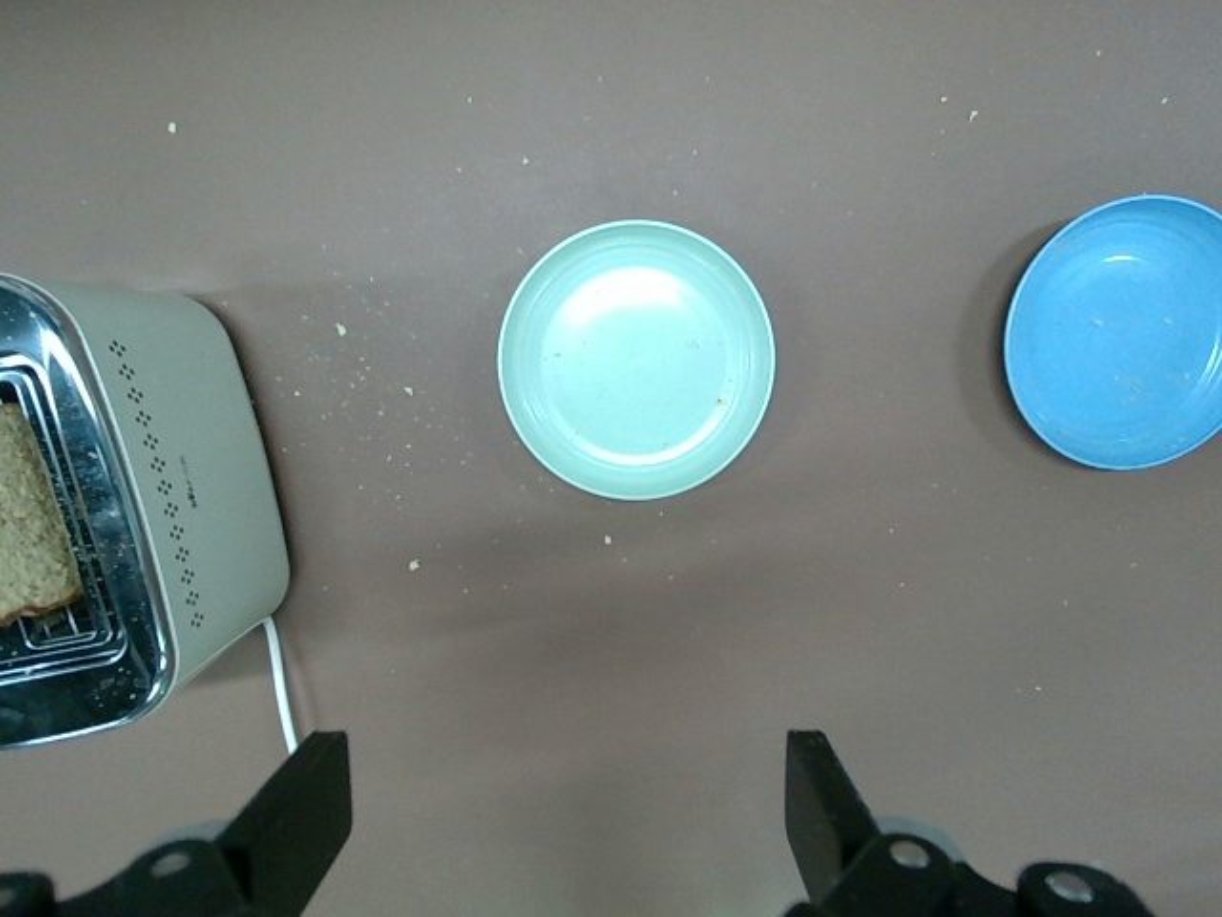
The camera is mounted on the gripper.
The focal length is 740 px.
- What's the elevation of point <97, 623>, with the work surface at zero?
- 180 mm.
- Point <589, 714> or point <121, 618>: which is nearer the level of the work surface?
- Point <589, 714>.
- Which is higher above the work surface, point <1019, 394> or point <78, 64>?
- Point <1019, 394>.
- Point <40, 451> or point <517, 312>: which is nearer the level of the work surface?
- Point <517, 312>.
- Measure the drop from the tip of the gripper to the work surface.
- 404 mm.
